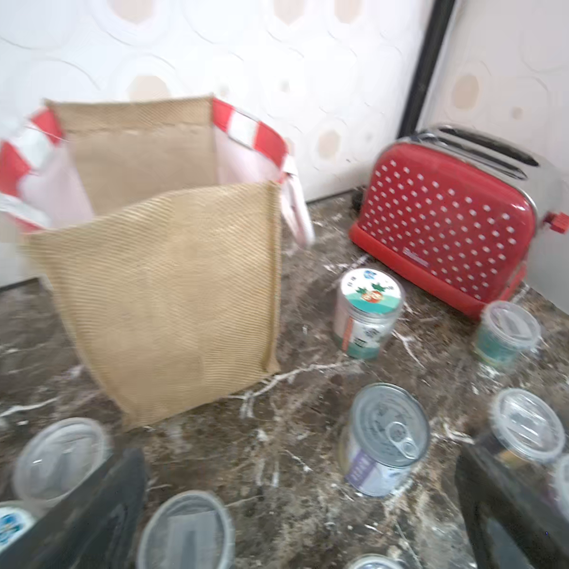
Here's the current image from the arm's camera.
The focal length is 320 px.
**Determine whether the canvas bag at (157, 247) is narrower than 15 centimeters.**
No.

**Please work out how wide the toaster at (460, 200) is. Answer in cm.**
23.7 centimeters.

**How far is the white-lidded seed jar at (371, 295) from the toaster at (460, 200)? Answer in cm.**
17.4 centimeters.

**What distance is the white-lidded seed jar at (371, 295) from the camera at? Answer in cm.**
40.0 centimeters.

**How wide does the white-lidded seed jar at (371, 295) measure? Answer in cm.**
7.5 centimeters.

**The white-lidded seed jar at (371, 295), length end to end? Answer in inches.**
4.4 inches.

